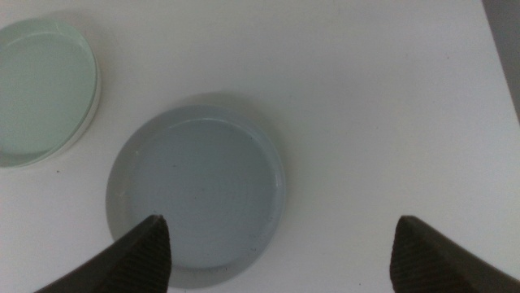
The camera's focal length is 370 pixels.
how far to the white bowl @ [92, 114] from the fingertips
Answer:
Approximately 36.2 cm
